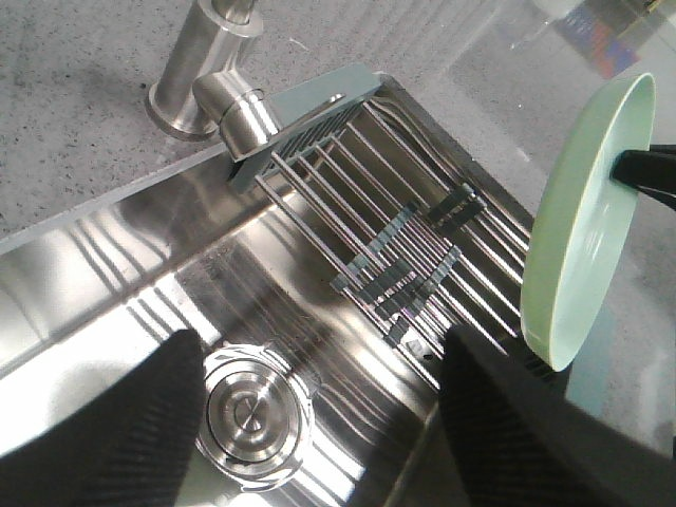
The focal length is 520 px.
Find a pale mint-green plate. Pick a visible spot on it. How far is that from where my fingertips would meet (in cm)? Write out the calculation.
Where the fingertips would meet: pixel (329, 360), depth ≈ 12.0 cm
Pale mint-green plate: pixel (562, 232), depth ≈ 25.0 cm
Forward = object depth - fingertip depth = 25.0 - 12.0 = 13.0 cm
Right of the fingertips ≈ 11.2 cm
Down from the fingertips ≈ -2.9 cm
Distance = √(forward² + right² + down²) = √(13.0² + 11.2² + (-2.9)²) = 17.4 cm
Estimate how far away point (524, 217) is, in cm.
59.5
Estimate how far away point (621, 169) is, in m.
0.38
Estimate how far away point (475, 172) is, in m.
0.60
